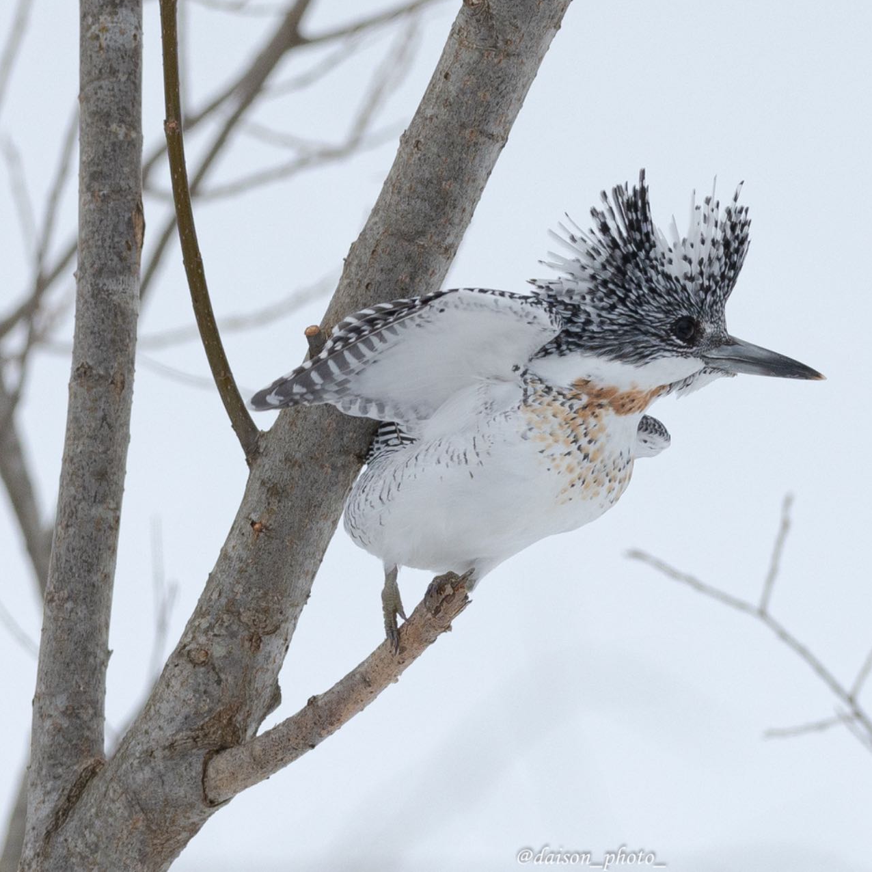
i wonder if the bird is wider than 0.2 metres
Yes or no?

no

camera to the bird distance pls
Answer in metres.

1.095 metres.

